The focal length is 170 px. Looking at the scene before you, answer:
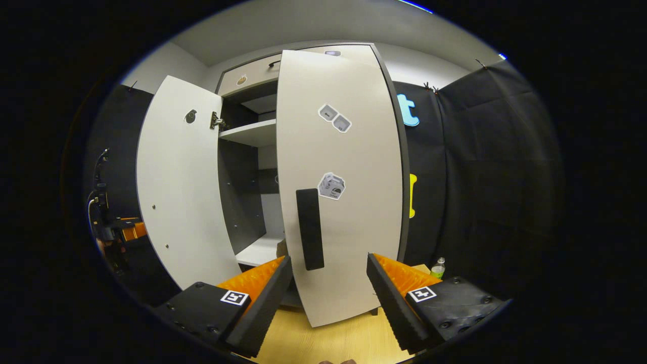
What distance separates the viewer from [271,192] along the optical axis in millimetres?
689

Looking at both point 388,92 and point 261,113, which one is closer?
point 388,92

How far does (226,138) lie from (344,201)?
0.433 m

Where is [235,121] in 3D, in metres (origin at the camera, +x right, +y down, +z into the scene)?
(-0.319, -0.263, 0.473)

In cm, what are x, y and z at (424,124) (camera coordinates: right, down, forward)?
(72.1, -50.0, 92.8)

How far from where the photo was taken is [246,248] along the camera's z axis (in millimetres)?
518

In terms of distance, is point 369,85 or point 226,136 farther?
point 226,136

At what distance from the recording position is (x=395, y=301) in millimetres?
63

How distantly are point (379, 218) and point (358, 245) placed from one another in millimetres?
83

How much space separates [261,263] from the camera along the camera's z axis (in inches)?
16.52

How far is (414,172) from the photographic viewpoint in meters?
0.963

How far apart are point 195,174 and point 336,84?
1.366 feet

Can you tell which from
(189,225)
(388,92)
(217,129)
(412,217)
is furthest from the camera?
(412,217)

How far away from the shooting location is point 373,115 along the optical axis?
1.032 feet

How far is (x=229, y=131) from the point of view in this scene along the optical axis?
15.92 inches

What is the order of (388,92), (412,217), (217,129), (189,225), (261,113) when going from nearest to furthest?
(189,225) → (388,92) → (217,129) → (261,113) → (412,217)

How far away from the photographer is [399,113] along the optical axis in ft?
1.055

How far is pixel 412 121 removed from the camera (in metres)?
0.913

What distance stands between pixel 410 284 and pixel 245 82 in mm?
589

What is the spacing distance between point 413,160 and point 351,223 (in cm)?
87.9

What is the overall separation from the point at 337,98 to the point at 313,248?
36.4cm

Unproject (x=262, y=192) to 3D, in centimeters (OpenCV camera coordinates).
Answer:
(-27.9, 3.3, 69.2)

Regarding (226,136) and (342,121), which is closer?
(342,121)
